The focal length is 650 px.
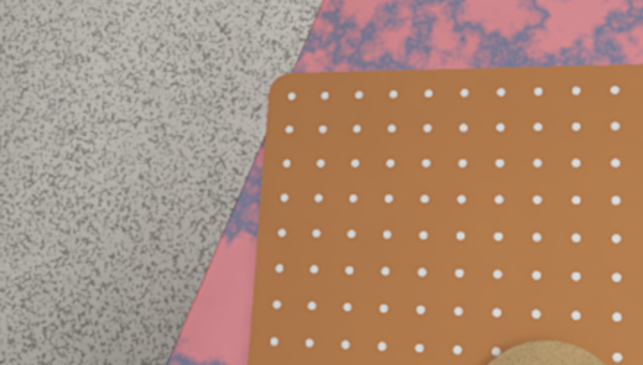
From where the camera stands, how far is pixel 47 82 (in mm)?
1468

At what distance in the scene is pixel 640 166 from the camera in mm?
371

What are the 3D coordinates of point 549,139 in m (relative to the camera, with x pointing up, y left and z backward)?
(0.026, -0.140, -0.390)

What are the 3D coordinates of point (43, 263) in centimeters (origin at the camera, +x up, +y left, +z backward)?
(-16.4, 54.8, -137.4)

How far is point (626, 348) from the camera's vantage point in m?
0.351

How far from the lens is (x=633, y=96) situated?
0.382 m

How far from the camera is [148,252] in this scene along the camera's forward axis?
4.312ft

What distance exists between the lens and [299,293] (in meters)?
0.413

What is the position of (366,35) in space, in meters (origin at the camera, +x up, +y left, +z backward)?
(0.097, -0.032, -0.443)

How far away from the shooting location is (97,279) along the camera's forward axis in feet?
4.371

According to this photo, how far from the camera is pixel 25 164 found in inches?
56.59

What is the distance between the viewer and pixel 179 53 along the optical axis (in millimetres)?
1396
